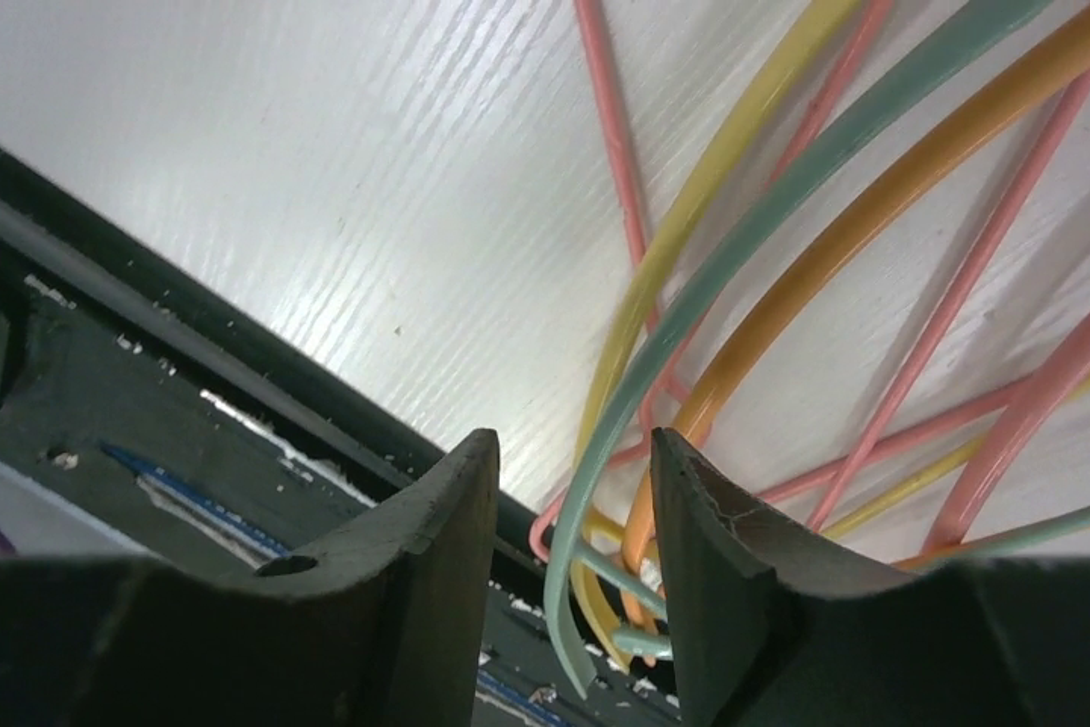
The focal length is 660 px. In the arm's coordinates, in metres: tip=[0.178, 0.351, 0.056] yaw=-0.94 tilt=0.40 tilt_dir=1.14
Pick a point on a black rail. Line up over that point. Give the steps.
Black rail: at (167, 438)
Spot straight below the gripper: (600, 360)
Error right in the image ≈ -0.176 m
Error up in the image ≈ -0.065 m
Image right, in the arm's axes = (cos(yaw), sin(yaw)) = (cos(-0.94), sin(-0.94)) = (0.590, -0.808)
Image up, in the arm's axes = (-sin(yaw), cos(yaw)) = (0.808, 0.590)
Move = error right × image right + error up × image up = -0.176 × (0.590, -0.808) + (-0.065) × (0.808, 0.590) = (-0.156, 0.104) m
Target = tip + move = (0.178, 0.351) + (-0.156, 0.104) = (0.022, 0.455) m
Distance to move = √((-0.156)² + 0.104²) = 0.187 m
Lined up already (within 0.02 m)? 0.187 ≥ 0.02, so no
